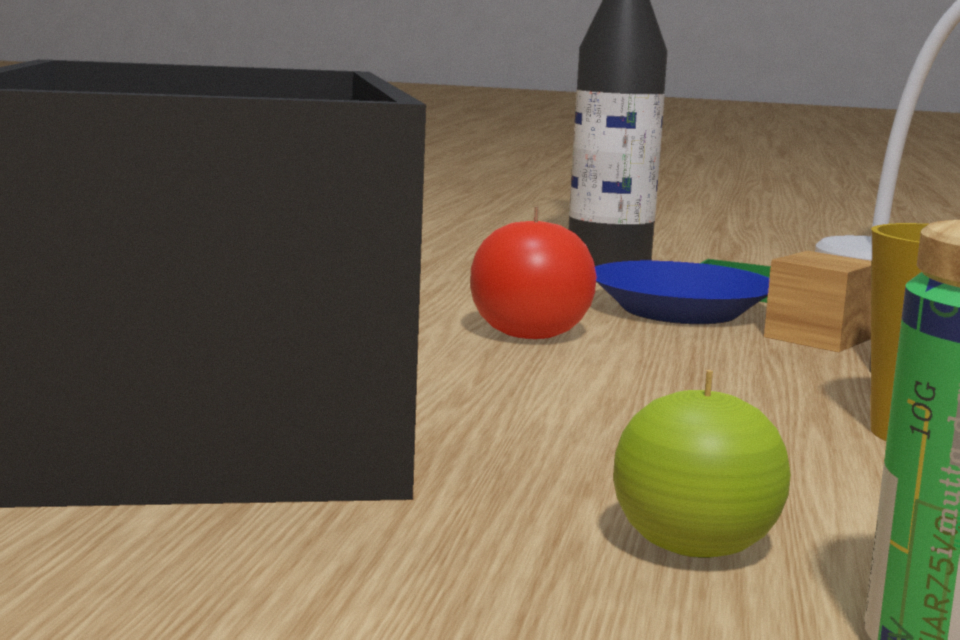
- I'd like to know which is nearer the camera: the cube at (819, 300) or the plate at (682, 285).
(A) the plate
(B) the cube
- B
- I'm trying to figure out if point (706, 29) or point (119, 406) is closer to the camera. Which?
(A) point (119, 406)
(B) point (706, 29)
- A
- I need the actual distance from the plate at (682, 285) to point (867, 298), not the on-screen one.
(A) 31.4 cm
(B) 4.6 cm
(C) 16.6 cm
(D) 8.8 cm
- C
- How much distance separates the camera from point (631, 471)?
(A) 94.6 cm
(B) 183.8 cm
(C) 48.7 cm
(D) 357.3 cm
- C
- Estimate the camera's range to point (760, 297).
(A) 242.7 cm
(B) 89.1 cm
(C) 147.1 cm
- B
